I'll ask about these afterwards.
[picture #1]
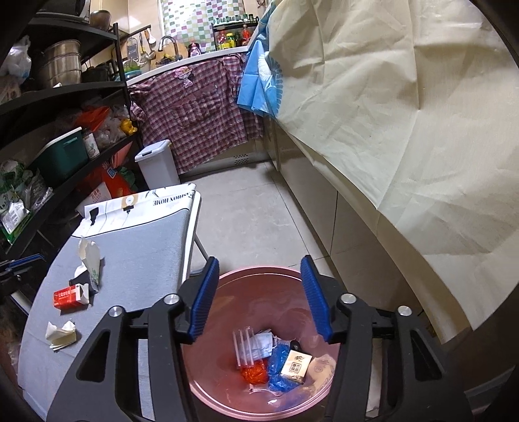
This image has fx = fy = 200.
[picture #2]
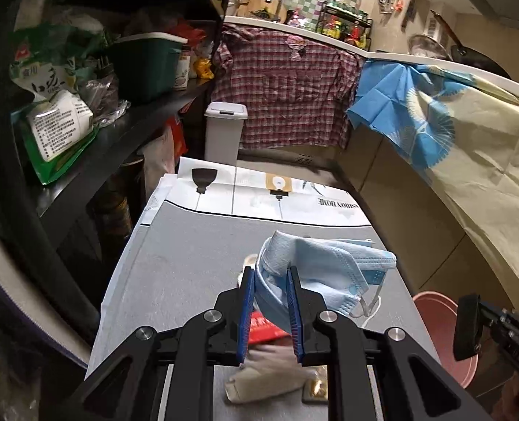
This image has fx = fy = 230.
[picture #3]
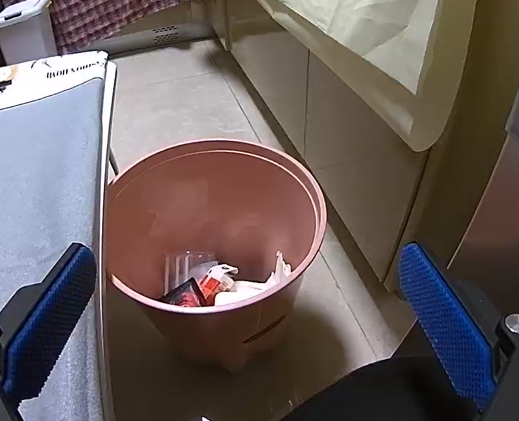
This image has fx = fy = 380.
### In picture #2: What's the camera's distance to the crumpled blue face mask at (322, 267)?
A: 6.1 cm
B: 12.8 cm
B: 12.8 cm

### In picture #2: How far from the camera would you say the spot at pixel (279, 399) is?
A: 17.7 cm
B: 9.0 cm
A: 17.7 cm

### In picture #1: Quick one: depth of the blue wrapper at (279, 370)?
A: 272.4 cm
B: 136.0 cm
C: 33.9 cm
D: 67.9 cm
C: 33.9 cm

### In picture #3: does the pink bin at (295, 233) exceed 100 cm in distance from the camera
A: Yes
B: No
B: No

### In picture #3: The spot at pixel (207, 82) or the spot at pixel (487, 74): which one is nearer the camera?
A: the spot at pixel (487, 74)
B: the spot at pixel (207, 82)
A: the spot at pixel (487, 74)

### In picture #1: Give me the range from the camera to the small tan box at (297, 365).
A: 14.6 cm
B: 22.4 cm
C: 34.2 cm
C: 34.2 cm

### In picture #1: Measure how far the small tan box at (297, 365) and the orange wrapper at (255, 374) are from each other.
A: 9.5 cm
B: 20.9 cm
A: 9.5 cm

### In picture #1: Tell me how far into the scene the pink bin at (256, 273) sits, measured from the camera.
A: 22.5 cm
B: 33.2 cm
B: 33.2 cm

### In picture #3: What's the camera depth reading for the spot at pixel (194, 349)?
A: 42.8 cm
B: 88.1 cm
A: 42.8 cm

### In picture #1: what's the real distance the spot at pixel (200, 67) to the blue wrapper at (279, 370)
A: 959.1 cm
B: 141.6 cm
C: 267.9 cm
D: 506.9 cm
B: 141.6 cm

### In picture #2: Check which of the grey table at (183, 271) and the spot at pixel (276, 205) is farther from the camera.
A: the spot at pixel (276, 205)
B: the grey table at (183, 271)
A: the spot at pixel (276, 205)

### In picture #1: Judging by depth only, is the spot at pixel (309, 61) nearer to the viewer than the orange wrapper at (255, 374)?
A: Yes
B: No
A: Yes

